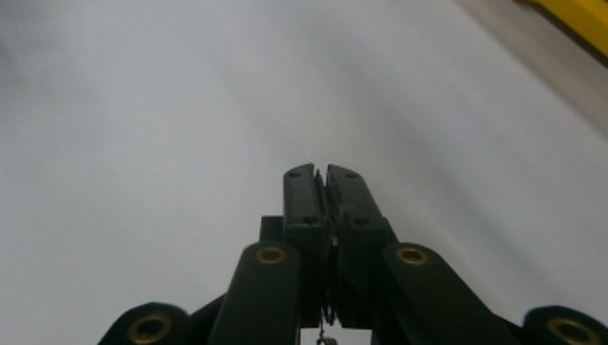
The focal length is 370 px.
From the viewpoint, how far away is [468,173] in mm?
210

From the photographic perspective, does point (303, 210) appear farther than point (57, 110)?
No

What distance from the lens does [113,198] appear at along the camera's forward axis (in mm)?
212

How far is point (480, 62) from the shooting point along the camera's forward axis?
228 mm

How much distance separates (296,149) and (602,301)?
173 mm

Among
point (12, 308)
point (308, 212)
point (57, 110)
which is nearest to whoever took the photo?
point (308, 212)

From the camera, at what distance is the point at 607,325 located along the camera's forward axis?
0.189 meters

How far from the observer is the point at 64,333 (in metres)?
0.193

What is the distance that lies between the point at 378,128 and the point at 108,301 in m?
0.180

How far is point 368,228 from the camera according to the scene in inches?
3.03

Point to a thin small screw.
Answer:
[327, 337]

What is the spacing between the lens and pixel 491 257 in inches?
7.82

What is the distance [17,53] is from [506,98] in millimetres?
312

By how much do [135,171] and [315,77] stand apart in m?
0.122

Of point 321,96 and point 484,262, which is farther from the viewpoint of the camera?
point 321,96

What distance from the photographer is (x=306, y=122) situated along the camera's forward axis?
0.724 feet

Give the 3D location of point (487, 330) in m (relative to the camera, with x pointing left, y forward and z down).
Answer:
(-0.026, 0.054, 0.023)

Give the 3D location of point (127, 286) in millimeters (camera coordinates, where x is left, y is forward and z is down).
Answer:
(98, 199, 63)
